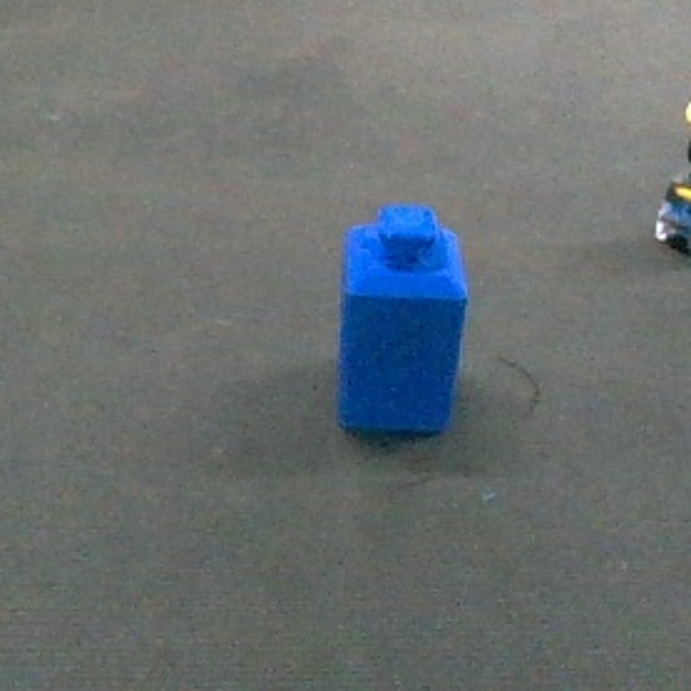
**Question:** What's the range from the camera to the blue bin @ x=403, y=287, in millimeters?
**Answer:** 379 millimeters

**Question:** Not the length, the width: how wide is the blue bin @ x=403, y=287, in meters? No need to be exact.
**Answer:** 0.05 meters

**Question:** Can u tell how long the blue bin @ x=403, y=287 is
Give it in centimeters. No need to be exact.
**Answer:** 9 centimeters

